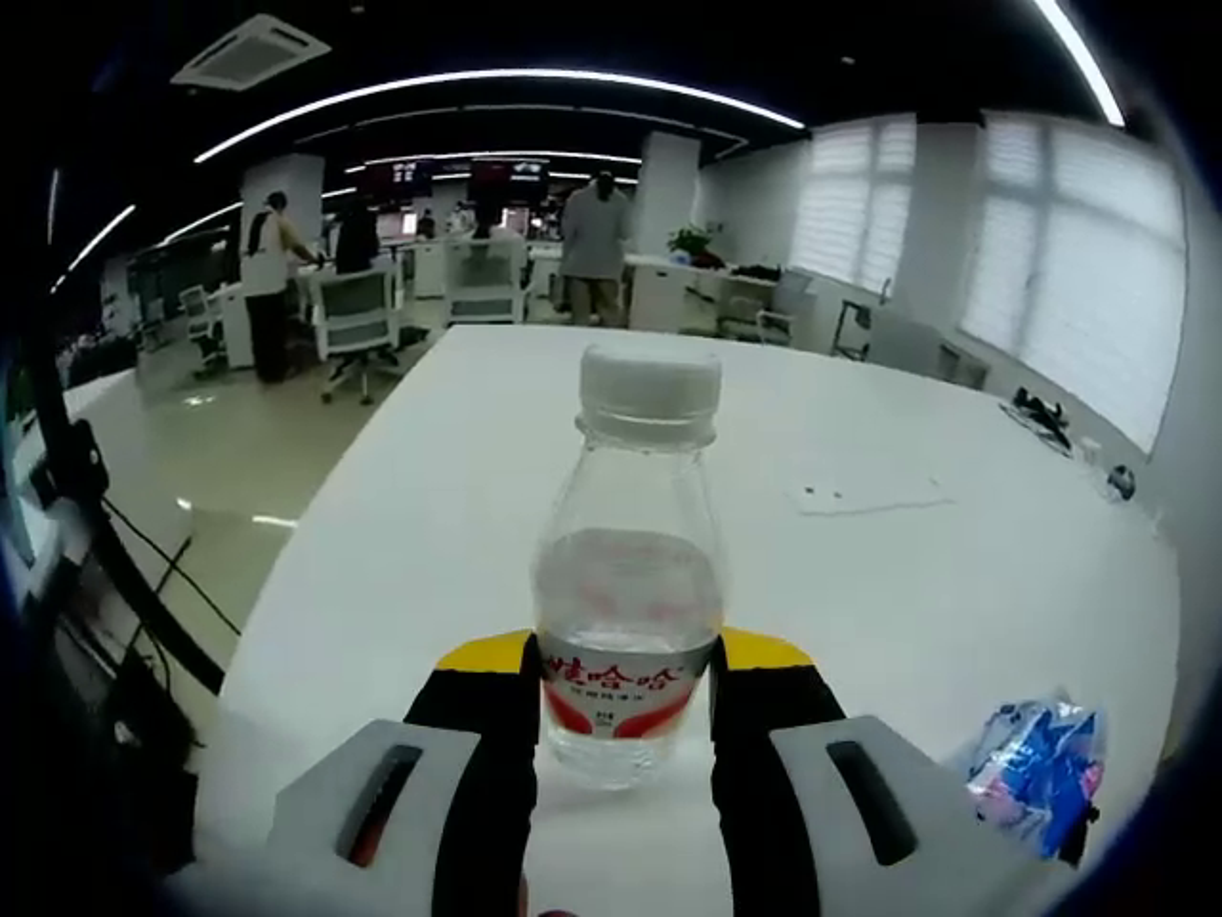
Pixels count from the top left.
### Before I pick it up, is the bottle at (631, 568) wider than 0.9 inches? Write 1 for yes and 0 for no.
1

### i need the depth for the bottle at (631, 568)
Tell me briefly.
Its depth is about 3.4 inches.

